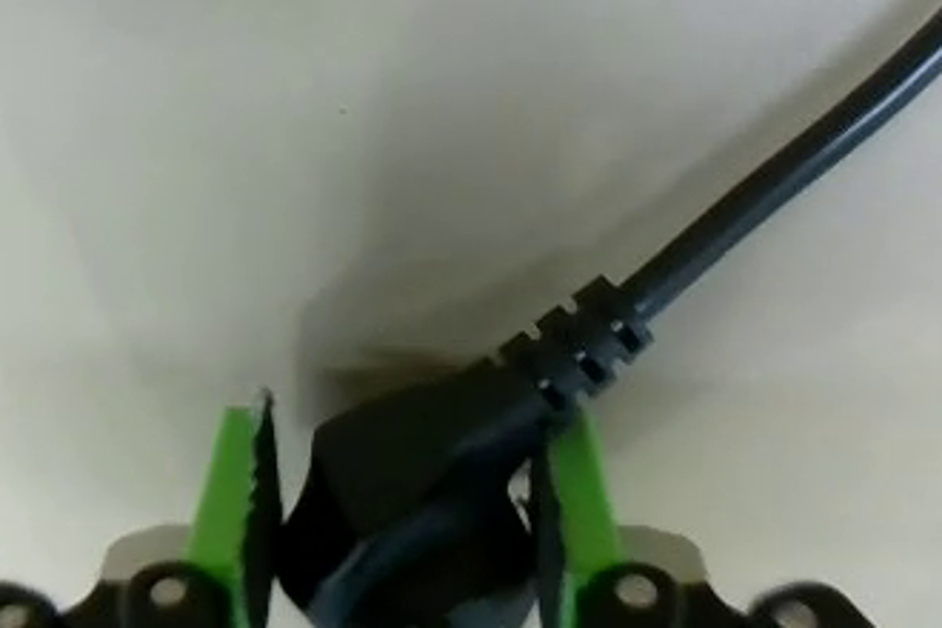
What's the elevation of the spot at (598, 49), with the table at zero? 0 millimetres
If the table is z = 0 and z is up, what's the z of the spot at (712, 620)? 63 millimetres
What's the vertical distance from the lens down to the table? 146 millimetres
